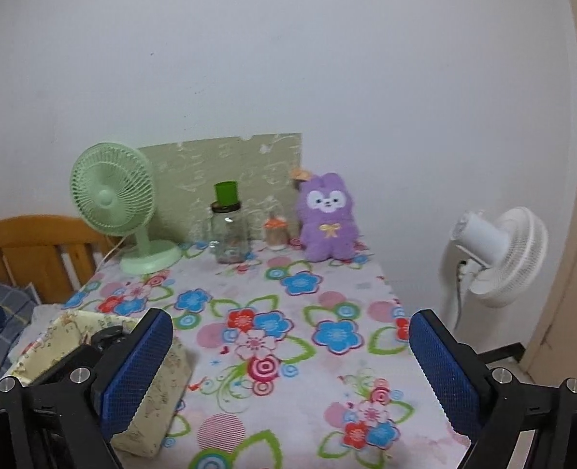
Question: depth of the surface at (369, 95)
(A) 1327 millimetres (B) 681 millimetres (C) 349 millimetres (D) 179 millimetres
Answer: (B)

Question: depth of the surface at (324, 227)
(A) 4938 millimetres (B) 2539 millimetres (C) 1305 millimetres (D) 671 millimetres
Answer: (D)

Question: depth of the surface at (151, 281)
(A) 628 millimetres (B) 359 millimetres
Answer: (A)

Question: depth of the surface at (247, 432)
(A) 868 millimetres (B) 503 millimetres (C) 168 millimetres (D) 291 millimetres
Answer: (D)

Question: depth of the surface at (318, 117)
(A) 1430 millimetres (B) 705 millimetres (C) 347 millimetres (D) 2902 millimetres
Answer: (B)

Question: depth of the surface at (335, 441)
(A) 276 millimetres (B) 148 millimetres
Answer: (A)

